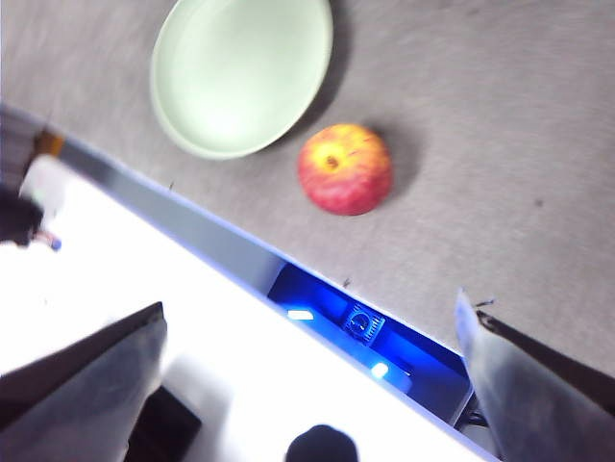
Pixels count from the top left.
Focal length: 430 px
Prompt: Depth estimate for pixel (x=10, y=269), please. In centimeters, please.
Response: Approximately 54.1 cm

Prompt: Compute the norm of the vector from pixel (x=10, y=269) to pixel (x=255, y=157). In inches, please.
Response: Approximately 14.2 in

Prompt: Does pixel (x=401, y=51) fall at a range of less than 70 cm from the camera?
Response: Yes

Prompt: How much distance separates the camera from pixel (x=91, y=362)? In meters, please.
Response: Approximately 0.077 m

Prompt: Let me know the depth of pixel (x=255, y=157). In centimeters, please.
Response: Approximately 42.8 cm

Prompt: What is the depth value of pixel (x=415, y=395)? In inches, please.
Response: Approximately 3.2 in

